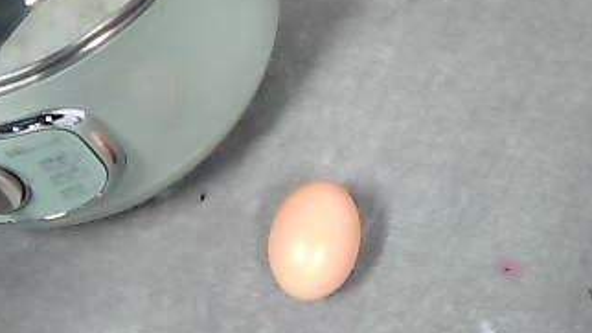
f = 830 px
[request] Wider than 2.2 cm? I mean the egg.
[reply] Yes
[request] Along the viewing direction, how far away is the egg, in centimeters?
[reply] About 37.7 cm
